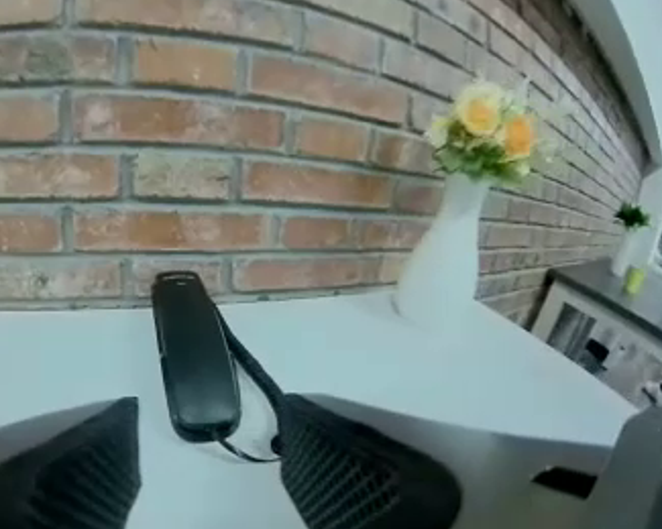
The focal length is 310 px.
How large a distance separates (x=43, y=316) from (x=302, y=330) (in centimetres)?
29.9

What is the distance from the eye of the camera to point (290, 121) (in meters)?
0.325

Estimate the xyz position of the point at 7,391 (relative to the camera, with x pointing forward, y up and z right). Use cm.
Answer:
(14.5, -11.3, -24.6)

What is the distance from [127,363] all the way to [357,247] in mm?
331

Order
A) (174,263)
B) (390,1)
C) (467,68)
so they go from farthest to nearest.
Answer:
1. (467,68)
2. (390,1)
3. (174,263)

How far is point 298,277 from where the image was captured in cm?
41.3

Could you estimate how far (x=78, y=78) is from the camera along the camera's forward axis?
0.603ft

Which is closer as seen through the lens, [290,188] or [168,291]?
[168,291]

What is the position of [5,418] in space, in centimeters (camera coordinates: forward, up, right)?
(12.9, -12.6, -22.7)

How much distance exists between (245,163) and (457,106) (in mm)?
225

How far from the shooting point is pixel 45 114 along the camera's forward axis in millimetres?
177

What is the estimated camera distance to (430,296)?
41.0 cm

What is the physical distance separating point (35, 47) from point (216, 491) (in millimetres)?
396

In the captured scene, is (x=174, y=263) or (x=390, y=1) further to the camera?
(x=390, y=1)

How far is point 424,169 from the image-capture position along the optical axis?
475mm

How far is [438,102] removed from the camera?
0.446 m

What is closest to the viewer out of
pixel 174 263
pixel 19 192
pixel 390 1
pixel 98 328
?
pixel 19 192

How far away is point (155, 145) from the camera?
25.1cm

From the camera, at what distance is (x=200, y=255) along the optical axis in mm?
323

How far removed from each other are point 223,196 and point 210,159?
0.140 ft

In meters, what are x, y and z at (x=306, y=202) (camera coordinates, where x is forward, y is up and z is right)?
(0.377, 0.075, -0.028)

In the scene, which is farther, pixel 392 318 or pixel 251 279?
pixel 392 318

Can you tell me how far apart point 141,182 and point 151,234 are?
0.059m
